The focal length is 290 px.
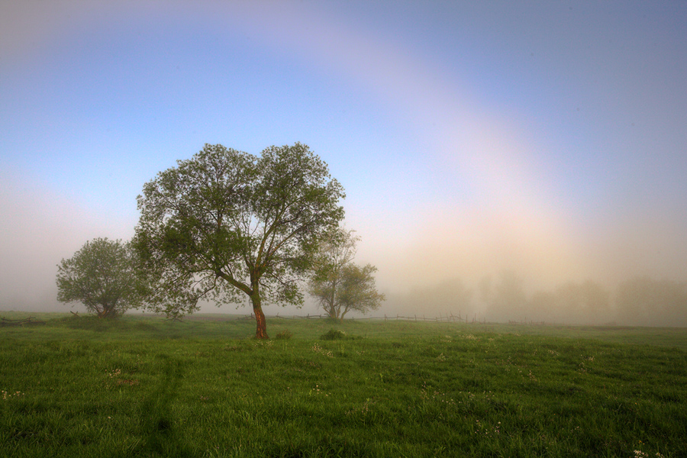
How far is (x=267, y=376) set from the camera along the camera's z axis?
33.9 ft

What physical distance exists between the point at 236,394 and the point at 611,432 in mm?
8678

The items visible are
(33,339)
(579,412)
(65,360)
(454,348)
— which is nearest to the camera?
(579,412)

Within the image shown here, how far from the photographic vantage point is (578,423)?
629cm

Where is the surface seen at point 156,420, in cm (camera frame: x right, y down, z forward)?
(-396, 407, 609)

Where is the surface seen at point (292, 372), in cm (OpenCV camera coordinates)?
(-191, 539, 1080)

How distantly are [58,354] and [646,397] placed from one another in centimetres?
2107

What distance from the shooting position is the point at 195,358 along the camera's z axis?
12.9 metres

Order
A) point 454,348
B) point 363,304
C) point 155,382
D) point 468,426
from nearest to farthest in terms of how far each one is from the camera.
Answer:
1. point 468,426
2. point 155,382
3. point 454,348
4. point 363,304

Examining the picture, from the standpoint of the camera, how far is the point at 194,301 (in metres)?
24.5

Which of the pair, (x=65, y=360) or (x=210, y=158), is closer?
(x=65, y=360)

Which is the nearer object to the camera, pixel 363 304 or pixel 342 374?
pixel 342 374

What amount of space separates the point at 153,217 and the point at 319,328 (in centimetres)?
2893

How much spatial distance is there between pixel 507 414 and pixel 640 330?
265ft

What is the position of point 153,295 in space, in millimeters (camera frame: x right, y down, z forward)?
(-15387, 5418, 23266)

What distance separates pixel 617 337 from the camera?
3850cm

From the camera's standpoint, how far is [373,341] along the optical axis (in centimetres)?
1980

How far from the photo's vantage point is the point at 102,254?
135ft

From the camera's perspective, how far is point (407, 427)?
5.96 meters

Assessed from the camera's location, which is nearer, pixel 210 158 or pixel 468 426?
pixel 468 426

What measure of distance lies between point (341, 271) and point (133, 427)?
54.7m

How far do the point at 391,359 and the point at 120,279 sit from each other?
145ft

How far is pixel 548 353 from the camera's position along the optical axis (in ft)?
51.6
